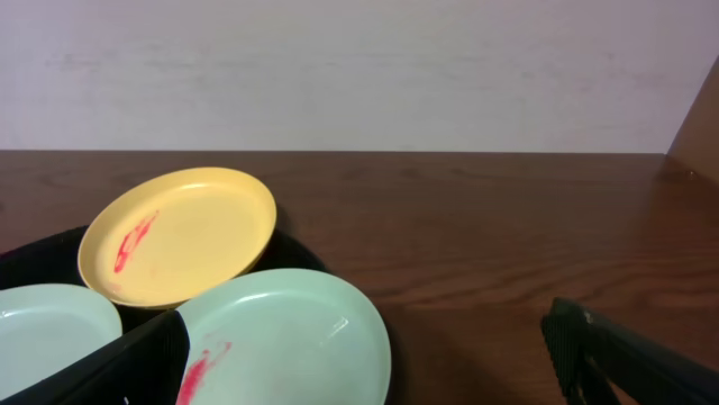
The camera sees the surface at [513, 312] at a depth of 12.3 inches.
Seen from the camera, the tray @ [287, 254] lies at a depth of 14.4 inches.
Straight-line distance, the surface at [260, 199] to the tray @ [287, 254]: 2.7 inches.
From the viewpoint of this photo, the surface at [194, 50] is 21.0 inches away.
